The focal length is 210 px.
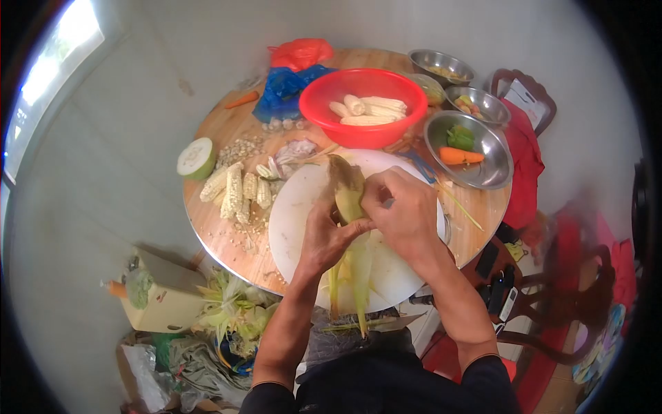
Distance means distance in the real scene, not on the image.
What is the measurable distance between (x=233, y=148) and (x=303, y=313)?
25.09 inches

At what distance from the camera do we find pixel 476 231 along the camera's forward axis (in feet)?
1.485

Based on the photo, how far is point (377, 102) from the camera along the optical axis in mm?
592

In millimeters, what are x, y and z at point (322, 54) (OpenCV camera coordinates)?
(-6, -944, 1022)

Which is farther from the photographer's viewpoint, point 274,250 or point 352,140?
point 352,140

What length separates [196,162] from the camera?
57.9 cm

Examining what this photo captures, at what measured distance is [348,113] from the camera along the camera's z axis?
62.7 cm

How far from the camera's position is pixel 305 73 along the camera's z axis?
0.774 meters

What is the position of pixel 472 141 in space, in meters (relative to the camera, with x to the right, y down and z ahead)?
(0.472, -0.223, 0.527)

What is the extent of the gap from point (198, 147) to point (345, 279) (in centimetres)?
62.9

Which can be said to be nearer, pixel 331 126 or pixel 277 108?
pixel 331 126

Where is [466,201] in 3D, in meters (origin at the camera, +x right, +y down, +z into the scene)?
(0.396, -0.027, 0.495)

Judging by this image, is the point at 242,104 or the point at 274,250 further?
the point at 242,104

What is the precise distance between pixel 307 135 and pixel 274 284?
1.572 feet

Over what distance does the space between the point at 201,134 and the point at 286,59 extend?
60.7 cm

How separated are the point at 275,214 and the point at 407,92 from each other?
0.569 m

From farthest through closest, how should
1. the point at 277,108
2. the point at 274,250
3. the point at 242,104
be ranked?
the point at 242,104 → the point at 277,108 → the point at 274,250

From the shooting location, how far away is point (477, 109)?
1.943ft

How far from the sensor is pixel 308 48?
1.000m

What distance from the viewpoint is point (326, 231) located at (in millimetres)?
301

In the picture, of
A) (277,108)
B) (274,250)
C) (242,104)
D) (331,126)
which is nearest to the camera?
(274,250)

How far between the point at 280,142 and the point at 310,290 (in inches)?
20.99

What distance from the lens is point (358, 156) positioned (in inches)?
22.59
